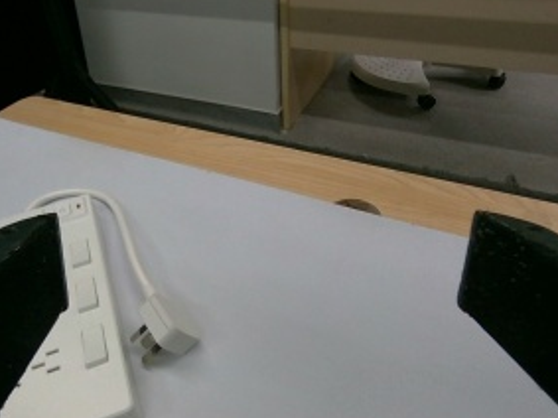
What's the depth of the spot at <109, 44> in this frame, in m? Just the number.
1.646
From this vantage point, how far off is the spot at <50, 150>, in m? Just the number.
0.479
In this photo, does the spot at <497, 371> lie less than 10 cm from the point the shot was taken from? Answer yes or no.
no
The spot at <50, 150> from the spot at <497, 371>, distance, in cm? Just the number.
48.0
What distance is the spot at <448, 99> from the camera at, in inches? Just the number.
69.3
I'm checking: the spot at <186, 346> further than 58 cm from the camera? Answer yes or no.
no
